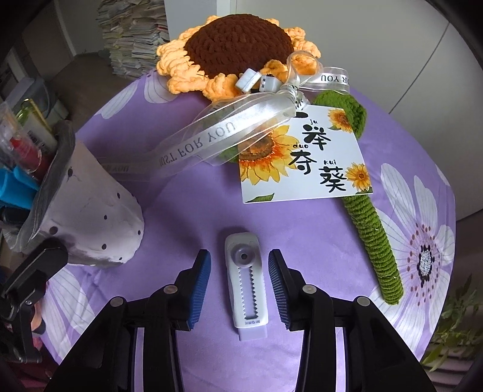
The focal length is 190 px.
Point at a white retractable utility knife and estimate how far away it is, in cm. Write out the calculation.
Pixel: (247, 286)
Endpoints: (228, 288), (264, 283)
Size in the image = √((264 − 228)² + (288 − 283)²) = 36 px
Real size ≈ 2.4 cm
Distance = focal length × real size / size in the image = 190 × 2.4 / 36 = 12.7 cm
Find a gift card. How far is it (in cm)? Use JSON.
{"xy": [305, 154], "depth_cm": 13.4}
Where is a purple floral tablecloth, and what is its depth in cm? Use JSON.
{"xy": [181, 211], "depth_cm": 14.4}
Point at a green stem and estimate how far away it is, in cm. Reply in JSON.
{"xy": [374, 235], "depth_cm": 12.4}
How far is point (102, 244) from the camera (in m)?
0.09
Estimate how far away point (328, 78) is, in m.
0.14
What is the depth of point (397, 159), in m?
0.18
